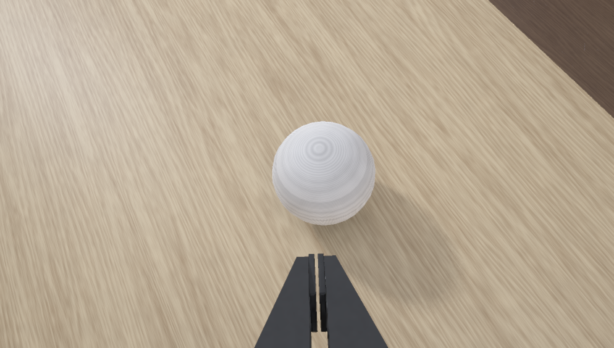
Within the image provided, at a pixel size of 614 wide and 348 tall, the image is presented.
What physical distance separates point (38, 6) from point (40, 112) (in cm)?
11.4

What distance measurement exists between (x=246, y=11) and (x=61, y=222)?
8.06 inches

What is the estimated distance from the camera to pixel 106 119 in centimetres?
33.3

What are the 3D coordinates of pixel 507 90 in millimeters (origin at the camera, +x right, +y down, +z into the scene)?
(133, -55, 307)

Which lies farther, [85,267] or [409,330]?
[85,267]

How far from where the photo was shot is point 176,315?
0.265 metres

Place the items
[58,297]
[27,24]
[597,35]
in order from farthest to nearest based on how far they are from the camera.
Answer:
[597,35] > [27,24] > [58,297]

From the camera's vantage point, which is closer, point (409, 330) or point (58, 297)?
point (409, 330)

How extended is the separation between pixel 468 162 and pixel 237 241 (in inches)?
5.93

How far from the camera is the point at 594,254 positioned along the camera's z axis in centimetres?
25.4

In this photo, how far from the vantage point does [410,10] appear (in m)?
0.347

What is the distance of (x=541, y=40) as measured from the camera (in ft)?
4.673

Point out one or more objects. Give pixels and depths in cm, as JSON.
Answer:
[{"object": "ball", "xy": [324, 173], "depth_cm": 23.3}]

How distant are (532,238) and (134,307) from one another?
0.233 m

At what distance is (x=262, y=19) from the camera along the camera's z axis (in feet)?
1.178

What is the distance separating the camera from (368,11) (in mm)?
351

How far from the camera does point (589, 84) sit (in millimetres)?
1338

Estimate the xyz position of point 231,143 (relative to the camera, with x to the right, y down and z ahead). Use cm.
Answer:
(-5.1, -2.1, 31.3)
